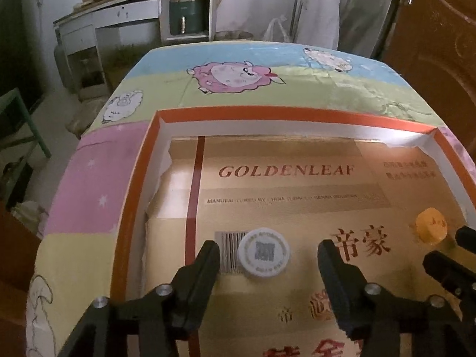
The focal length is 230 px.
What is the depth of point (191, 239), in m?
0.13
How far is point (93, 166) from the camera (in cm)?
16.2
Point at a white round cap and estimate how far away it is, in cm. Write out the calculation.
Location: (263, 250)
Edges: (238, 252), (290, 252)
Size in the image = 290 − 238 = 52 px
Physical size ≈ 2.9 cm
Distance = focal length × physical size ÷ size in the image = 230 × 2.9 ÷ 52 = 12.8 cm
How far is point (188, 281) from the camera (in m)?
0.08
